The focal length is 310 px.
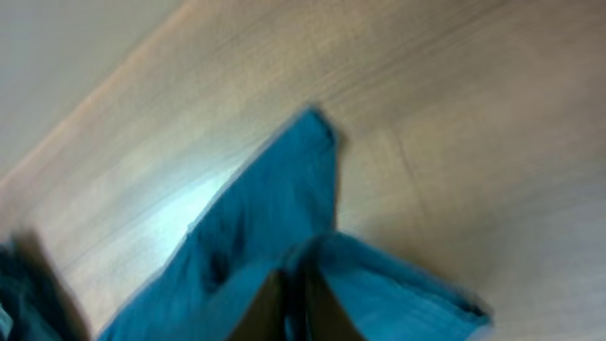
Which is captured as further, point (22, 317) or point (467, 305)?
point (22, 317)

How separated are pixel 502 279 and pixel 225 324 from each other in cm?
27.4

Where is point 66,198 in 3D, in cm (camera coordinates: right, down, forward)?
(-38.0, 4.7, 49.5)

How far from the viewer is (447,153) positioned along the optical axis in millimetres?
267

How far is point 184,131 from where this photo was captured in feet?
1.29

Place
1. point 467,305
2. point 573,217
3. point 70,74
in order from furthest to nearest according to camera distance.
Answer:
point 70,74
point 467,305
point 573,217

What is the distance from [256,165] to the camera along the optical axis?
0.35m

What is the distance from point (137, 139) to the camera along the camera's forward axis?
430 mm

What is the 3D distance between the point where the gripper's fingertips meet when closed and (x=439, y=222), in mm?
212

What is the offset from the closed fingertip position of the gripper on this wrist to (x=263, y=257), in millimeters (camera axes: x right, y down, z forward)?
(-39, 60, 236)

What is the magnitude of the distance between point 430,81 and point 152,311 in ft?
1.40

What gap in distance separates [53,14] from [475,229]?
492 millimetres

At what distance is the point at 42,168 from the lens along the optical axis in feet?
1.74

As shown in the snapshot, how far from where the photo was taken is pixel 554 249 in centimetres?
23.4

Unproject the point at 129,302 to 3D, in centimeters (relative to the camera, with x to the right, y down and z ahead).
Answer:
(-23.8, 18.5, 42.4)

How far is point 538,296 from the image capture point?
0.777 ft

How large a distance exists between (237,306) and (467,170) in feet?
0.88

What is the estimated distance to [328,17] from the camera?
31.8cm

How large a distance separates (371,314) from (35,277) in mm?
548

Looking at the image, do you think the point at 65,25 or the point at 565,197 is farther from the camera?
the point at 65,25

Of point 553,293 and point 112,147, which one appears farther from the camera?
point 112,147

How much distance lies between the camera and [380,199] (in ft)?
0.95

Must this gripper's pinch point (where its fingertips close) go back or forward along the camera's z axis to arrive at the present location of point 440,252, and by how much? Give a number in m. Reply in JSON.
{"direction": "forward", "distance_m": 0.171}

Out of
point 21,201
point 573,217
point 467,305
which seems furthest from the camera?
point 21,201

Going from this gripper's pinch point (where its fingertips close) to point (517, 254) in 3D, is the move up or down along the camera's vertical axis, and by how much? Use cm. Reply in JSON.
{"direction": "down", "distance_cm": 3.3}

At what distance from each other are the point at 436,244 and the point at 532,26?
194 millimetres

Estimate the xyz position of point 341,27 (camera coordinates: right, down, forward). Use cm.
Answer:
(4.2, -14.4, 31.1)
